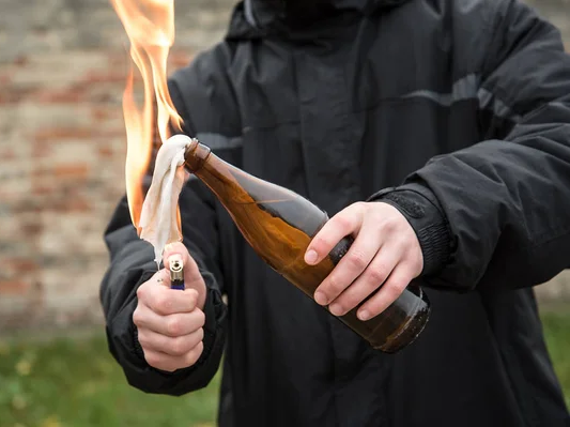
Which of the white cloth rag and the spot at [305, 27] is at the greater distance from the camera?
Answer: The spot at [305, 27].
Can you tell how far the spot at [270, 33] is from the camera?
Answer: Around 1220 mm.
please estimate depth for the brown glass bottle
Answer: Around 942 mm.
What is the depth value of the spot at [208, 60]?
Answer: Around 1254 mm.
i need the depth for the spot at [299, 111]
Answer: Around 1175 mm.
